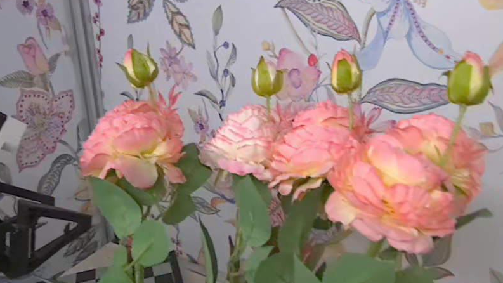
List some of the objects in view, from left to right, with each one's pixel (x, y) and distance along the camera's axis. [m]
- pink artificial flower: [139, 141], 0.281 m
- pink artificial flower: [245, 143], 0.304 m
- pink artificial flower: [301, 73], 0.722 m
- pink artificial flower: [320, 136], 0.288 m
- pink artificial flower: [385, 190], 0.230 m
- pink artificial flower: [429, 135], 0.280 m

